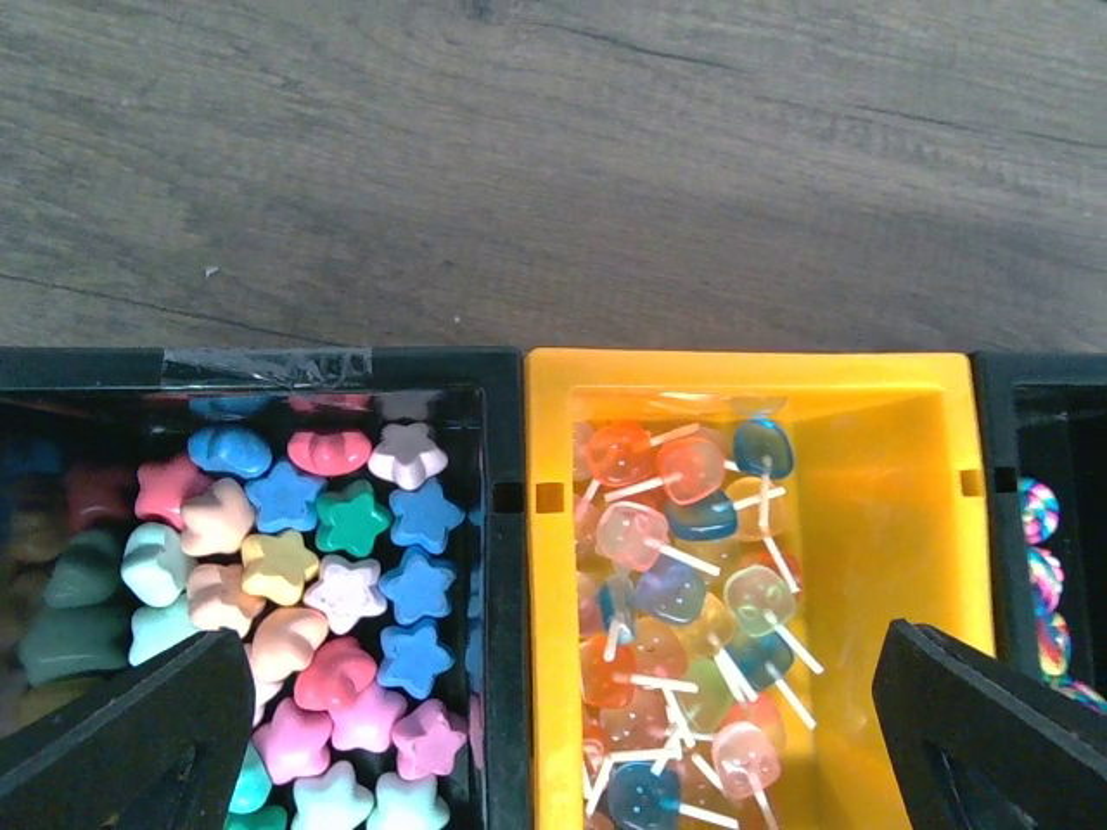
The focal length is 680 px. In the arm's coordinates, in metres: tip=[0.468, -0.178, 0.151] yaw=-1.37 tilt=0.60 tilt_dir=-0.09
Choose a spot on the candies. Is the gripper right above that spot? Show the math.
Candies: at (329, 571)
Going straight down, the gripper lands at: (516, 611)
Error right in the picture ≈ -0.049 m
Error up in the picture ≈ 0.005 m
Picture right, in the arm's axes = (cos(yaw), sin(yaw)) = (cos(-1.37), sin(-1.37)) = (0.199, -0.980)
Picture up, in the arm's axes = (-sin(yaw), cos(yaw)) = (0.980, 0.199)
Move = error right · picture right + error up · picture up = -0.049 · (0.199, -0.980) + 0.005 · (0.980, 0.199) = (-0.005, 0.049) m
New position = tip + move = (0.468, -0.178) + (-0.005, 0.049) = (0.463, -0.129) m
Length of the move = √((-0.005)² + 0.049²) = 0.049 m
Lined up (within 0.02 m)? 0.049 ≥ 0.02, so no
